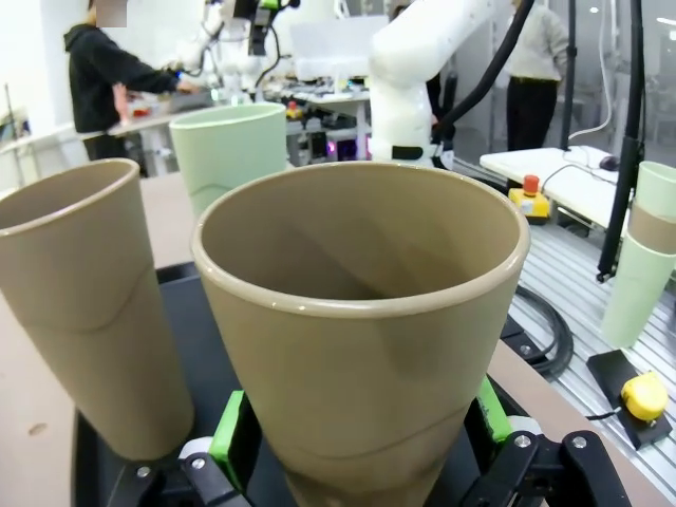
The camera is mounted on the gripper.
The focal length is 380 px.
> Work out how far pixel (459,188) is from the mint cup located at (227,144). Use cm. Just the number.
17.6
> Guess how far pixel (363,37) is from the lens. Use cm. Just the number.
186.4
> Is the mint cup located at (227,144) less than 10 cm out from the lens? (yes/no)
No
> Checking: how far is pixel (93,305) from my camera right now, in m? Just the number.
0.131
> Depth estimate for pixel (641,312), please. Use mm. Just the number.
393
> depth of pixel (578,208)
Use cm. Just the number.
70.5
